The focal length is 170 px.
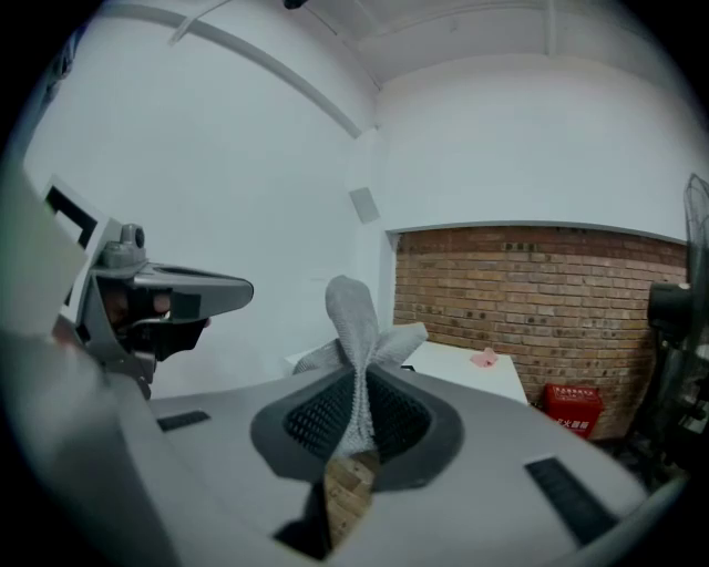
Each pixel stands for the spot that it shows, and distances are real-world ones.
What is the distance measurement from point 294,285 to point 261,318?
0.203 metres

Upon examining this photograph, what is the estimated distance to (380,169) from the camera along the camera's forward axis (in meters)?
1.012

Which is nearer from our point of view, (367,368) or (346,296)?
(367,368)

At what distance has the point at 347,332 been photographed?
120mm

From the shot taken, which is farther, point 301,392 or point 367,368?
point 367,368

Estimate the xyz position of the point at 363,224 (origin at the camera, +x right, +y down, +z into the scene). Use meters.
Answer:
(0.029, -0.414, 1.130)

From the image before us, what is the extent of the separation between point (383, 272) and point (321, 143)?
898mm

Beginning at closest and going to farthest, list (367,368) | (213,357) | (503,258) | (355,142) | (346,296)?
(367,368) → (346,296) → (213,357) → (503,258) → (355,142)

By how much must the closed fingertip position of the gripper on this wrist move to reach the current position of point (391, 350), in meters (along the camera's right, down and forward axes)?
(0.030, -0.004, 0.010)

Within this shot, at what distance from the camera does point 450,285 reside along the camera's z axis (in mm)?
981

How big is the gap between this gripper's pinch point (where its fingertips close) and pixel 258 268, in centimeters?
63.7

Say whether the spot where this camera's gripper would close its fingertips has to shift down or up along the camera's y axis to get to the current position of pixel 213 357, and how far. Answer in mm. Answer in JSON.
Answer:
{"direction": "down", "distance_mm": 207}

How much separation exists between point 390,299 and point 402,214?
0.588 m

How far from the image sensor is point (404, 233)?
1.174m

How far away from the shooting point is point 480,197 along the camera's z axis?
74.5 cm

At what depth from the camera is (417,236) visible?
1118 mm

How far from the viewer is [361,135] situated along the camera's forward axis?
3.247ft

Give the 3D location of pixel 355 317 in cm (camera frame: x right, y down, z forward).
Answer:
(-0.4, 2.6, 12.9)

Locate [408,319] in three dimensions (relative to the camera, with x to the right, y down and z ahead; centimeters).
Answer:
(33.9, 25.3, 113.2)

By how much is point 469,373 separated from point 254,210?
1.021 meters

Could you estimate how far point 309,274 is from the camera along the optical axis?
2.632 ft

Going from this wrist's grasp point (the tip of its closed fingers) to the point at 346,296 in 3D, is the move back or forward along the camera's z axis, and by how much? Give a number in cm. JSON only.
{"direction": "forward", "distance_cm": 3.3}

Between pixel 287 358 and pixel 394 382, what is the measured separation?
639 mm

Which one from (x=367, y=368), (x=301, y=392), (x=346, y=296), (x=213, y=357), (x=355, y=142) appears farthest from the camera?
(x=355, y=142)

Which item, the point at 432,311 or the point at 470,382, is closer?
the point at 470,382

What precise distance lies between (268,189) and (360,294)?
718mm

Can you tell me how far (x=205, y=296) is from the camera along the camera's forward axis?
9.7 cm
